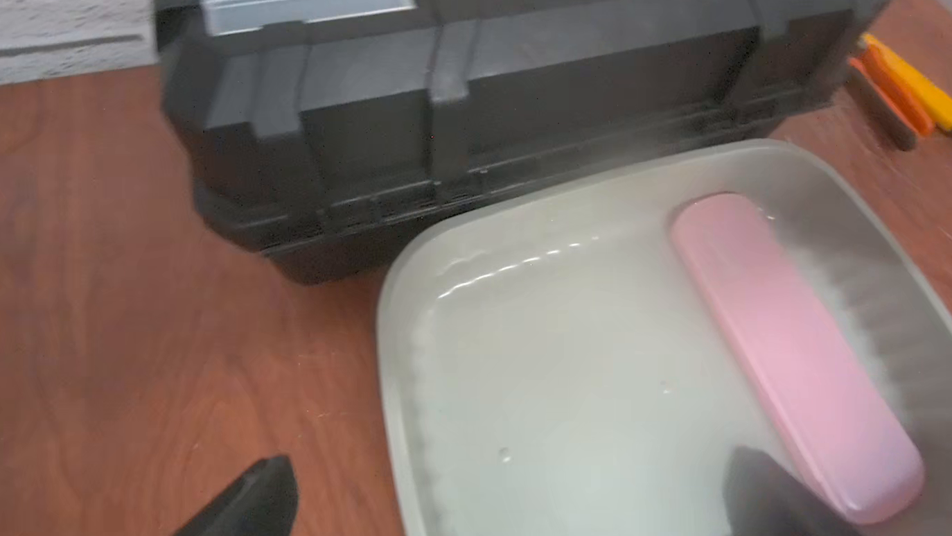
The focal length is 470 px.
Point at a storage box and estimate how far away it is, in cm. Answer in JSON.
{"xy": [462, 12], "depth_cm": 20.2}
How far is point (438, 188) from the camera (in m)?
0.243
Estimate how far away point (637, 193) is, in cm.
33.6
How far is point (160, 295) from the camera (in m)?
0.307
